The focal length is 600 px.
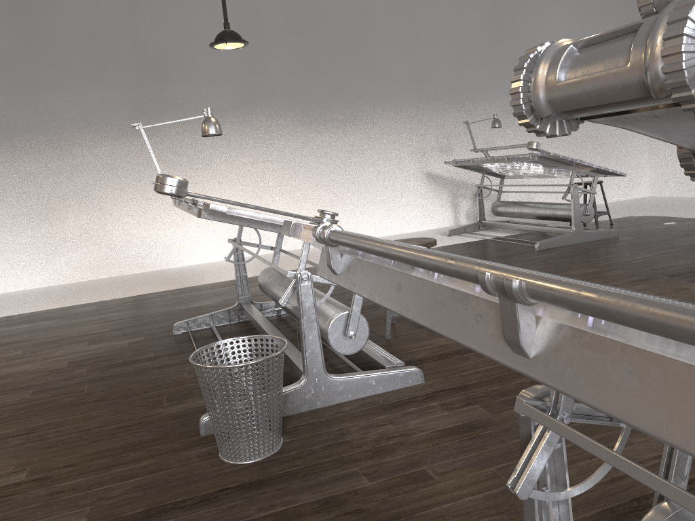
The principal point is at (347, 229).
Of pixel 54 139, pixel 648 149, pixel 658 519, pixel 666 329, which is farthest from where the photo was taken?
pixel 648 149

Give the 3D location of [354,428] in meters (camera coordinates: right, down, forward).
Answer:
(0.03, 0.76, 2.29)

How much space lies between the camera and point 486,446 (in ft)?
6.69

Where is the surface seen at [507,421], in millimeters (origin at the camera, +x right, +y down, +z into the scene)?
(588, 708, 2211)

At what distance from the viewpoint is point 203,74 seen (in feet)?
23.4

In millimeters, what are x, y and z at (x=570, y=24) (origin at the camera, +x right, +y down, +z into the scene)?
(3272, -3000, 8821)

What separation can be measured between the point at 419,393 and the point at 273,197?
5229mm

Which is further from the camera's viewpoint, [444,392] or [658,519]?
[444,392]

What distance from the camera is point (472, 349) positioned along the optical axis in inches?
17.4

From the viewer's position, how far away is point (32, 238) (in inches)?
262

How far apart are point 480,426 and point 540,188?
7165 mm

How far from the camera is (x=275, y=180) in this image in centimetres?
751

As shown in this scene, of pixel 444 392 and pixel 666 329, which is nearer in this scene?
pixel 666 329

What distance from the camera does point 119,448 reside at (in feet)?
7.61

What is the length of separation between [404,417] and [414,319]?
1923 mm

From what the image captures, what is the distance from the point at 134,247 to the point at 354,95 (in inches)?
131

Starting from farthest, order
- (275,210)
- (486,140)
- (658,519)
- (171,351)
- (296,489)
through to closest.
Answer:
(486,140) → (171,351) → (275,210) → (296,489) → (658,519)

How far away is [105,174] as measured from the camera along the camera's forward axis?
685 centimetres

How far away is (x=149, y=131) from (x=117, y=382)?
14.6ft

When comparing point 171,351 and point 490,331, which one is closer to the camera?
point 490,331

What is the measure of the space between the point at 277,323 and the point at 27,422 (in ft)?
5.36

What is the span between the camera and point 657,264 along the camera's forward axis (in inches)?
179

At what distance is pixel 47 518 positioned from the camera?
1.88m
